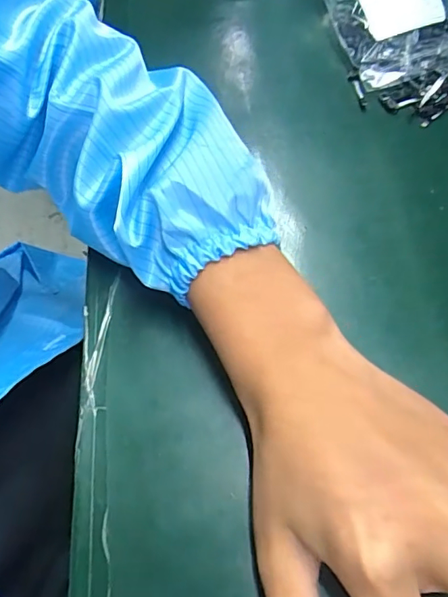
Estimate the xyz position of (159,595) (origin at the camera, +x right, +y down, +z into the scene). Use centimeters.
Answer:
(-2.8, 12.6, 21.3)

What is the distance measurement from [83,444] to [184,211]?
0.12 meters

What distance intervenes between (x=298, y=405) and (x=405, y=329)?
9.2 cm

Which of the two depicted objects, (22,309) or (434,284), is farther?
(22,309)

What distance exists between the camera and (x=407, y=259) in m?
0.27

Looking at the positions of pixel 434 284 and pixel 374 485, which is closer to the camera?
pixel 374 485

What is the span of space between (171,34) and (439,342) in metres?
0.41

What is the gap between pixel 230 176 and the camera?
22.9 centimetres

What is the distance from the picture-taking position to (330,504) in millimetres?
175

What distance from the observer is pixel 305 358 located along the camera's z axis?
20.9 cm

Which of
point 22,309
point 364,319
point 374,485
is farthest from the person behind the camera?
point 22,309

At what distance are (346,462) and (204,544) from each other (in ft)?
0.27

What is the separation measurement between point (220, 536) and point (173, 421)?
0.182ft

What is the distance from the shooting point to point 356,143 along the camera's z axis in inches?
12.45

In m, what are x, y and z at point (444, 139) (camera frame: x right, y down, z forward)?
(0.144, -0.104, 0.310)

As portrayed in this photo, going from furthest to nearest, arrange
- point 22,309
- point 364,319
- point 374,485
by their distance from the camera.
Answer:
point 22,309, point 364,319, point 374,485

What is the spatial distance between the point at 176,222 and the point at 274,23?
10.01 inches

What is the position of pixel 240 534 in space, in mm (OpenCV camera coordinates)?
(8, 104, 221)

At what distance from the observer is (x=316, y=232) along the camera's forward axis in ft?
0.95

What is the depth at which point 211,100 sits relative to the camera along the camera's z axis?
265 mm

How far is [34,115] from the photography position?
0.25 meters

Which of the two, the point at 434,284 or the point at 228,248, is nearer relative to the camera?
the point at 228,248

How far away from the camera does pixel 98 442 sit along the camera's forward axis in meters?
0.24
